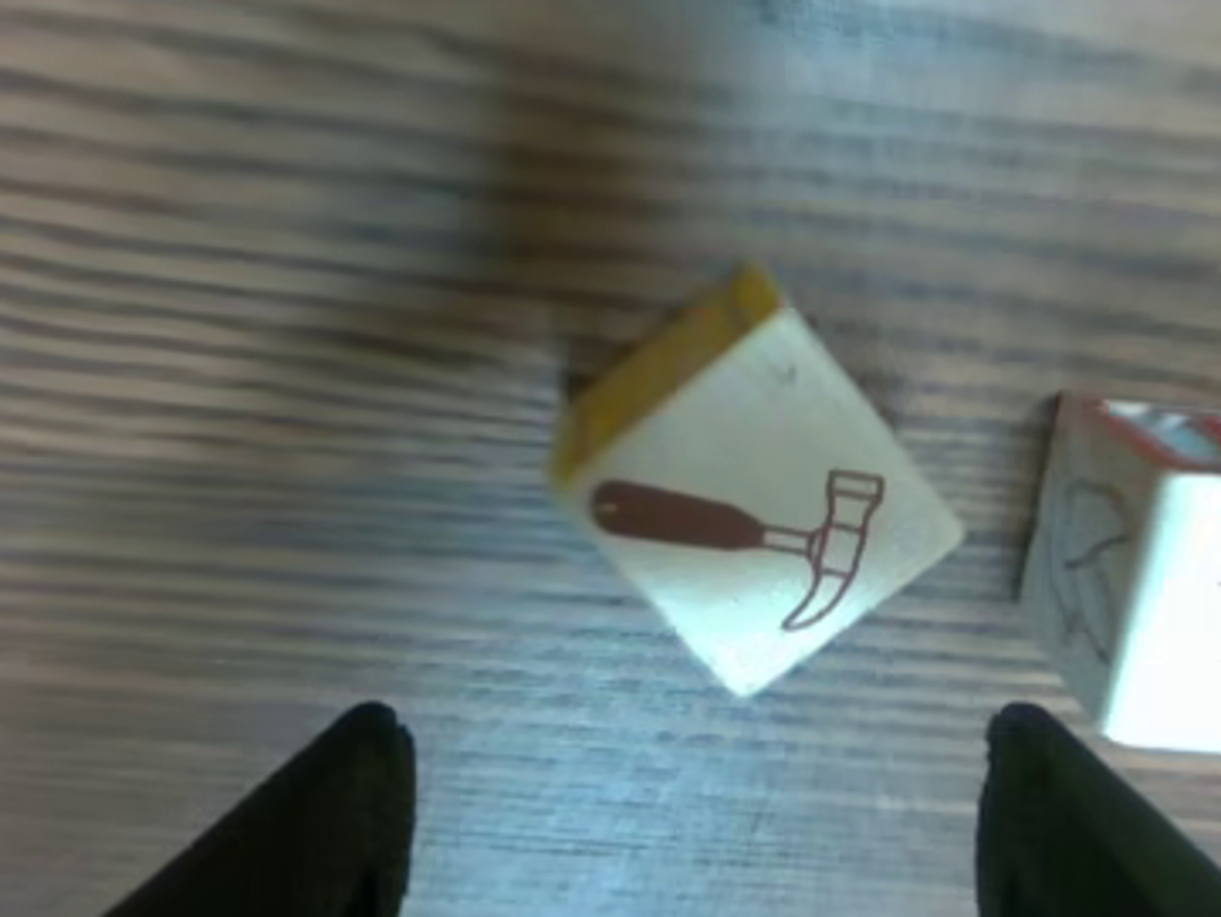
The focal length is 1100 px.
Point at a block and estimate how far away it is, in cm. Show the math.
Pixel: (749, 495)
Opposite edges: (631, 577), (860, 397)
Apparent span = √((860 − 631)² + (577 − 397)²) = 291 px
Real span ≈ 2.8 cm
Depth = focal length × real span ÷ apparent span = 1100 × 2.8 ÷ 291 = 10.6 cm
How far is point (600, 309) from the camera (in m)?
0.130
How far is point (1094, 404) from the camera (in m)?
0.134
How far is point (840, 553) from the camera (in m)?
0.109
